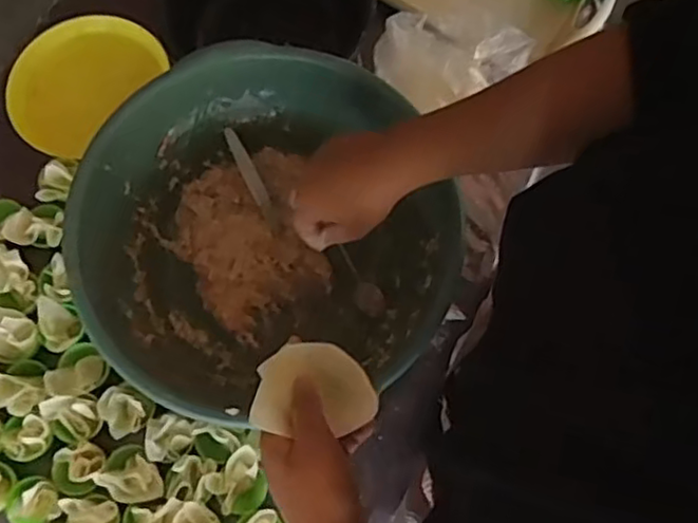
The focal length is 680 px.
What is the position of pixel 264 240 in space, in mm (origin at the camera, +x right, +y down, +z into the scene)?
(-89, -23, 719)

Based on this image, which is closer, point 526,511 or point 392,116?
point 526,511

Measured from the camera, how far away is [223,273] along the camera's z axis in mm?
714

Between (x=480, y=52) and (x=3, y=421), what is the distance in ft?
1.968

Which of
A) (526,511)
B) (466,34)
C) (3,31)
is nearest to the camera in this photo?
(526,511)

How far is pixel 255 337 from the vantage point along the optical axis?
2.320ft

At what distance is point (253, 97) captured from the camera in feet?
2.238

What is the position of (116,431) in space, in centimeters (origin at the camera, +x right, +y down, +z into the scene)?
(-21.9, 16.0, 65.8)

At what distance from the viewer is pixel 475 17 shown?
2.510ft

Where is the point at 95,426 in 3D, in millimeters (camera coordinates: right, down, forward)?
(-241, 156, 665)

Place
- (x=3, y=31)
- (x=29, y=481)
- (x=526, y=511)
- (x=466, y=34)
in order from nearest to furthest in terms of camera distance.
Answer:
1. (x=526, y=511)
2. (x=29, y=481)
3. (x=466, y=34)
4. (x=3, y=31)

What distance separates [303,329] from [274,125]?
8.71 inches

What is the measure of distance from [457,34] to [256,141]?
258 mm

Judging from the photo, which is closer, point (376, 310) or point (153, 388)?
point (153, 388)

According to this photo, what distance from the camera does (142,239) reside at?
690 mm

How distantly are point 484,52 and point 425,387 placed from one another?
0.360m

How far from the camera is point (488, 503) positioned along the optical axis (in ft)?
1.758

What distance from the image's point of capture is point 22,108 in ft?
2.555

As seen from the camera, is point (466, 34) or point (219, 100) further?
point (466, 34)

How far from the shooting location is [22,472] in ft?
2.179

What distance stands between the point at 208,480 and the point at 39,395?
7.11 inches

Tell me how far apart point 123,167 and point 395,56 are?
0.969 ft

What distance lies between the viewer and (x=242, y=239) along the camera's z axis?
72.3cm
